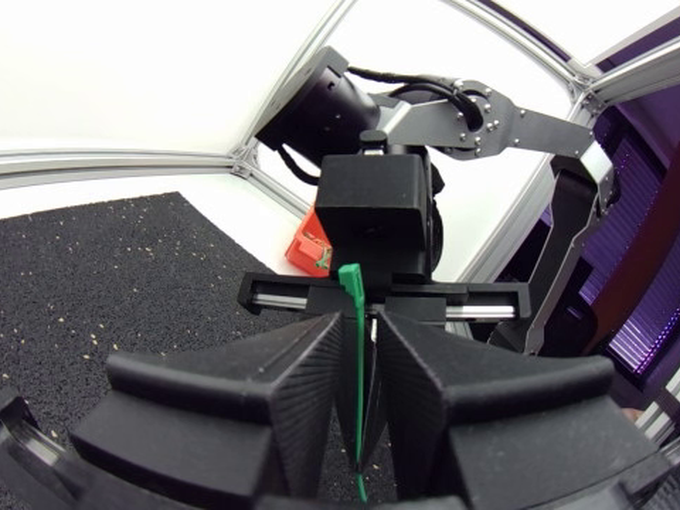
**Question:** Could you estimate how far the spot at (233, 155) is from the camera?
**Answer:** 83.2 centimetres

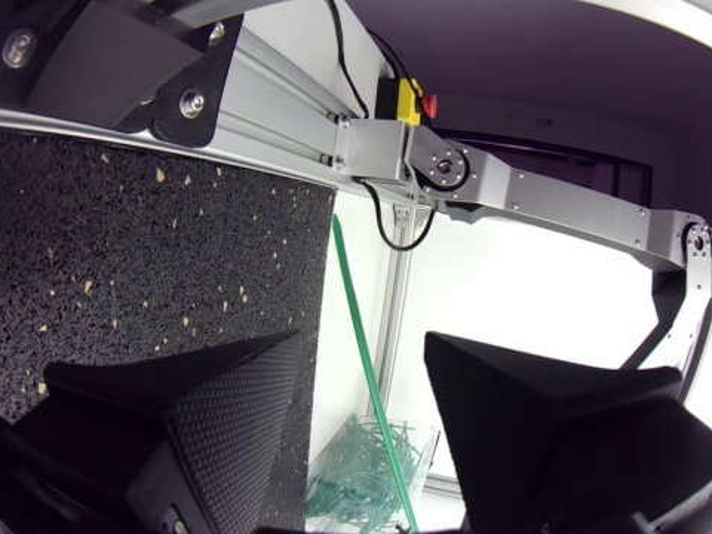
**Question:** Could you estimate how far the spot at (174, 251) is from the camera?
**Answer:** 17.7 centimetres

